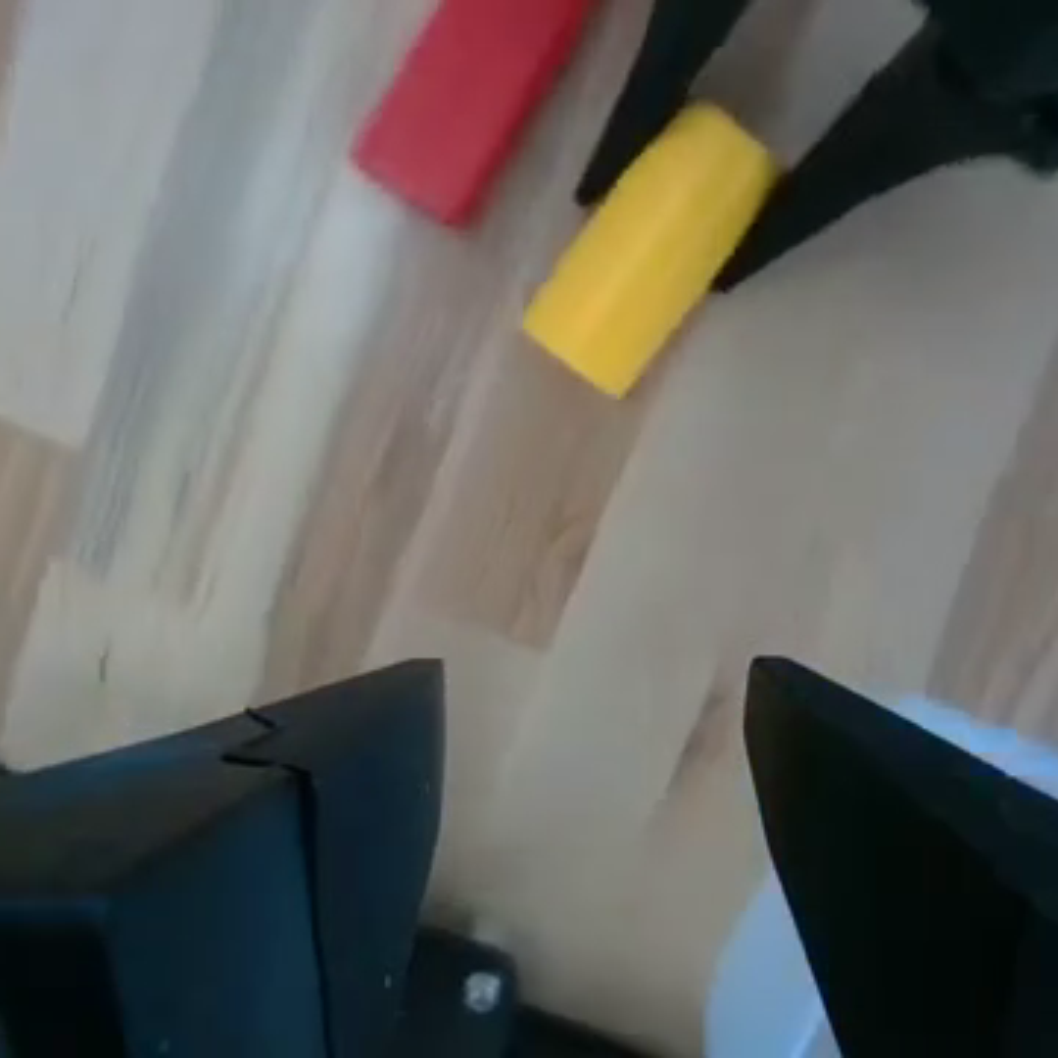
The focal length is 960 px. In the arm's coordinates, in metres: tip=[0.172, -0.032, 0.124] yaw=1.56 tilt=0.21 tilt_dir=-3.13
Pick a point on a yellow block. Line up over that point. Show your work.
Yellow block: pixel (665, 230)
Going straight down, the gripper lands at: (552, 539)
Gap right in the image ~ 0.022 m
Gap up in the image ~ 0.071 m
Image right, in the arm's axes = (cos(yaw), sin(yaw)) = (cos(1.56), sin(1.56)) = (0.011, 1.000)
Image up, in the arm's axes = (-sin(yaw), cos(yaw)) = (-1.000, 0.011)
Move = gap right * image right + gap up * image up = 0.022 * (0.011, 1.000) + 0.071 * (-1.000, 0.011) = (-0.071, 0.023) m
New position = tip + move = (0.172, -0.032) + (-0.071, 0.023) = (0.101, -0.009) m
Length of the move = sqrt((-0.071)**2 + 0.023**2) = 0.075 m
Lined up before the move (within 0.02 m)? 0.075 >= 0.02, so no
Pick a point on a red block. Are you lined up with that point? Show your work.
Red block: pixel (489, 54)
Going straight down, the gripper lands at: (552, 539)
Gap right in the image ~ -0.016 m
Gap up in the image ~ 0.114 m
Image right, in the arm's axes = (cos(yaw), sin(yaw)) = (cos(1.56), sin(1.56)) = (0.011, 1.000)
Image up, in the arm's axes = (-sin(yaw), cos(yaw)) = (-1.000, 0.011)
Move = gap right * image right + gap up * image up = -0.016 * (0.011, 1.000) + 0.114 * (-1.000, 0.011) = (-0.114, -0.015) m
New position = tip + move = (0.172, -0.032) + (-0.114, -0.015) = (0.058, -0.047) m
Length of the move = sqrt((-0.114)**2 + (-0.015)**2) = 0.115 m
Lined up (within 0.02 m)? 0.115 >= 0.02, so no
